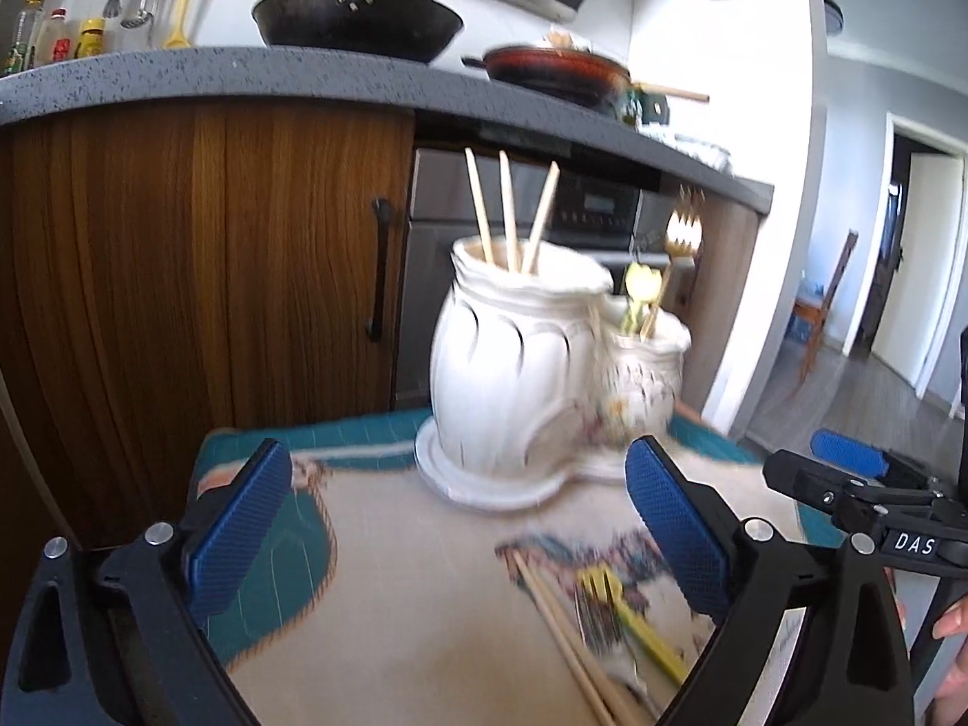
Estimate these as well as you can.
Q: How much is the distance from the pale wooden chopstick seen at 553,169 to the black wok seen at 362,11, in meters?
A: Taking depth into account, the pale wooden chopstick seen at 553,169 and the black wok seen at 362,11 are 0.433 metres apart.
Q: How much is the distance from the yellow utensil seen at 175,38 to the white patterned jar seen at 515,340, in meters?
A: Taking depth into account, the yellow utensil seen at 175,38 and the white patterned jar seen at 515,340 are 0.914 metres apart.
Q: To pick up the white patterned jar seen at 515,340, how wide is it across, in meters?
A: Side to side, the width of the white patterned jar seen at 515,340 is about 0.087 metres.
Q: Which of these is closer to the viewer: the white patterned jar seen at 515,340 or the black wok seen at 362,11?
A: Of the white patterned jar seen at 515,340 and the black wok seen at 362,11, the shallower in depth is the white patterned jar.
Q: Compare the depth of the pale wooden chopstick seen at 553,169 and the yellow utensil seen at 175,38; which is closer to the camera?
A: When the pale wooden chopstick seen at 553,169 and the yellow utensil seen at 175,38 are compared by distance to the camera, the closer is the pale wooden chopstick.
